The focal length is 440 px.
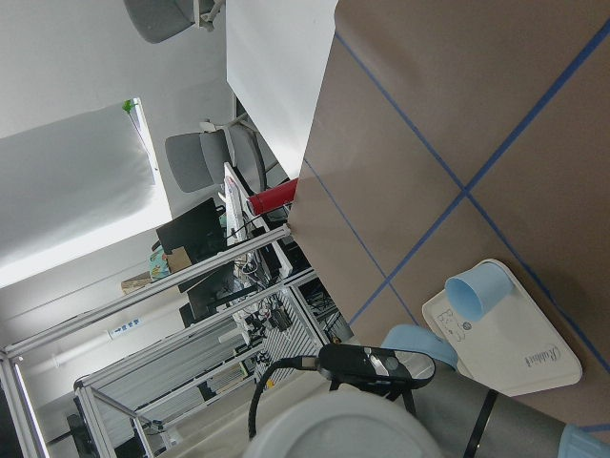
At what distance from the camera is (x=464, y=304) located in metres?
0.715

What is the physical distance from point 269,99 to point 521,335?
1096mm

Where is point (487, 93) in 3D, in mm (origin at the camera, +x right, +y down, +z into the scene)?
(247, -182, 599)

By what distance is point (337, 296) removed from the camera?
4.559 feet

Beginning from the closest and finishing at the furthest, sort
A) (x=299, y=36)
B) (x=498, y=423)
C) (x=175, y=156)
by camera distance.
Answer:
(x=498, y=423), (x=299, y=36), (x=175, y=156)

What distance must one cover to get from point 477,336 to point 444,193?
290 mm

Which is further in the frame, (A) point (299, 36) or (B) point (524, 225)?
(A) point (299, 36)

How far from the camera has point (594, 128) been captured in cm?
49.3

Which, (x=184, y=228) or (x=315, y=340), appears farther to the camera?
(x=184, y=228)

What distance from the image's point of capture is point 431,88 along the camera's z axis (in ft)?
2.245

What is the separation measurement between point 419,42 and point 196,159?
274.1cm

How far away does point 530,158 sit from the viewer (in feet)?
1.908

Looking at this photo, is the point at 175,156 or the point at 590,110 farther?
the point at 175,156

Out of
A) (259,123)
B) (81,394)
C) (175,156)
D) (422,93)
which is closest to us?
(422,93)

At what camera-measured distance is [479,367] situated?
87.0cm

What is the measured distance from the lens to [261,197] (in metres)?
1.407

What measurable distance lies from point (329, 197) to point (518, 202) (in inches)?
22.99

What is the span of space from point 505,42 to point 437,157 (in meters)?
0.225

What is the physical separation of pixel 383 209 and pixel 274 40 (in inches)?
26.61

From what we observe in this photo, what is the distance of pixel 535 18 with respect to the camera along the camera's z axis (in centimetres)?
50.1

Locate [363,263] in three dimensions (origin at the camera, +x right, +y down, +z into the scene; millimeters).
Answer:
(148, 93, 1138)

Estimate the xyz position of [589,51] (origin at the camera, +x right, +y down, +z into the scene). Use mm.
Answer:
(300, -187, 464)

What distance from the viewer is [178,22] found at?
232.7 centimetres
